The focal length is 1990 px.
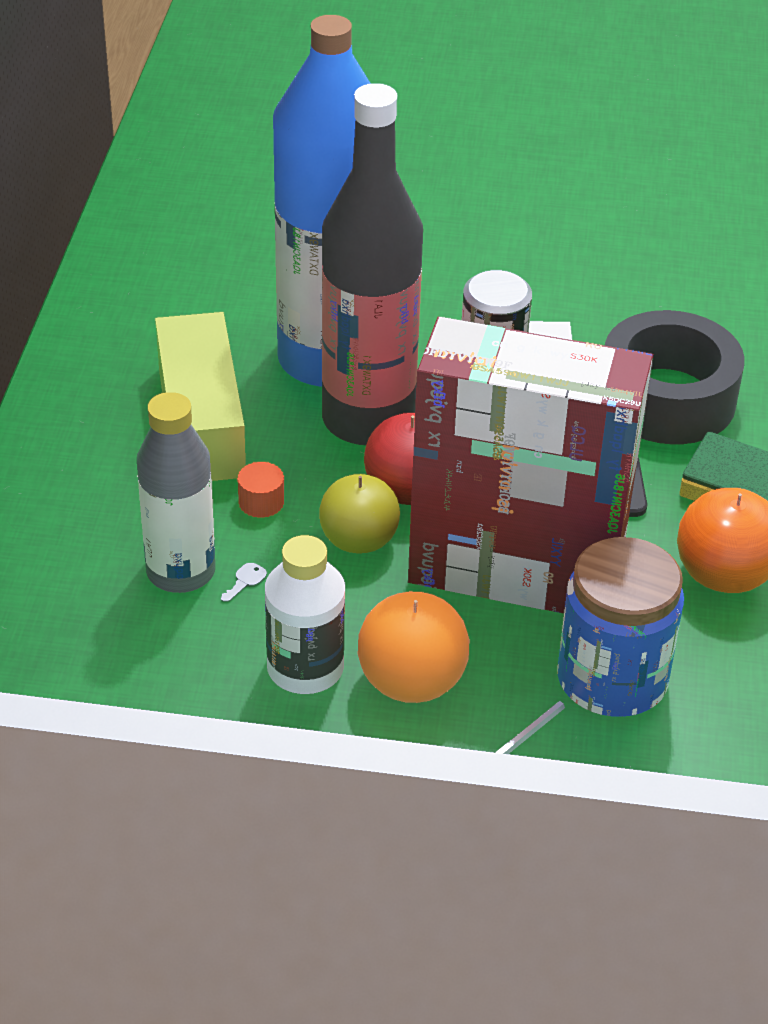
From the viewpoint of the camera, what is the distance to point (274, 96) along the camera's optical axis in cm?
196.1

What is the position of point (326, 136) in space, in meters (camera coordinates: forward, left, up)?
(1.482, 0.043, 0.280)

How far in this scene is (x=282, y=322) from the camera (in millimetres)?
1627

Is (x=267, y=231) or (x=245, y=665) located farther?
(x=267, y=231)

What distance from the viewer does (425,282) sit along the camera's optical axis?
1751 millimetres

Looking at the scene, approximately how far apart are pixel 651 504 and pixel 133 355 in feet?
1.485

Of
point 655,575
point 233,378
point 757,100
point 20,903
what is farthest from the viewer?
point 757,100

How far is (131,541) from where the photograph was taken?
1511 millimetres

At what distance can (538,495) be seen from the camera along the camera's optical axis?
1.392 metres

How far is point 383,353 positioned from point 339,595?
24.8 cm

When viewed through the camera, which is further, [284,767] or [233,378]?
[233,378]

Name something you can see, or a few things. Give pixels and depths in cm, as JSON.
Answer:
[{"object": "jar", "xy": [620, 626], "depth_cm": 133.2}]

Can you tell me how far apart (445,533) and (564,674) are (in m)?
0.135

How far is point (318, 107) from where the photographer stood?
1.477 m

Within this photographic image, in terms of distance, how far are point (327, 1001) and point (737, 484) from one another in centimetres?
62.2

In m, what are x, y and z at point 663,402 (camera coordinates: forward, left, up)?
(1.575, -0.221, 0.087)

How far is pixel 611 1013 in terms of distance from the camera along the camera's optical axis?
3.420ft

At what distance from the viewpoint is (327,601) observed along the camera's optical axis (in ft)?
4.439
